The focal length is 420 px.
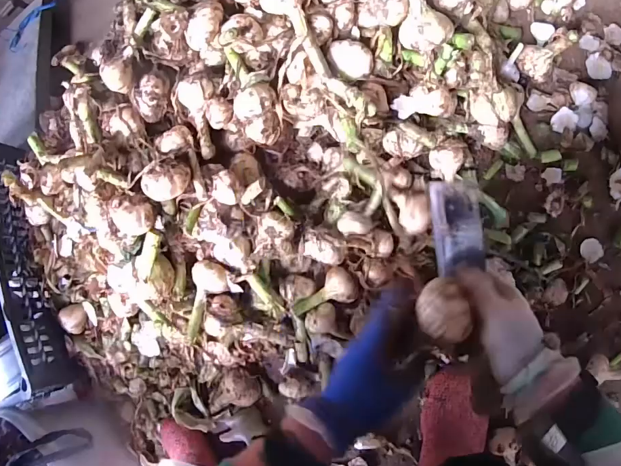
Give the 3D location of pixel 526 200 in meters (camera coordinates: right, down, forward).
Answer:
(0.302, -0.041, 0.530)

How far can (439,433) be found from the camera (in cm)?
48.6

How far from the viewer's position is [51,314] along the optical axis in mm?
587

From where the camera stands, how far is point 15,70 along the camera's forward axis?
2.293 ft

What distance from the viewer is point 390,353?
371mm

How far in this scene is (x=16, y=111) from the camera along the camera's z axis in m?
0.676

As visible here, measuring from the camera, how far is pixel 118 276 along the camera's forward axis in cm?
52.5

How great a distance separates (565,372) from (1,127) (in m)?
1.014

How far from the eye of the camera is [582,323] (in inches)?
19.48

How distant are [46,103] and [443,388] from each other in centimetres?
85.3

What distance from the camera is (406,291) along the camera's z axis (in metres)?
0.378

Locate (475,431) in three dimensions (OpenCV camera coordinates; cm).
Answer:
(20.8, 27.3, 48.6)

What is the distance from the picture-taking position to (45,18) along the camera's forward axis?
725 millimetres

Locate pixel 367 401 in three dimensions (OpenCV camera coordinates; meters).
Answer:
(0.048, 0.158, 0.365)

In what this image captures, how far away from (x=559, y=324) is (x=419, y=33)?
433 mm
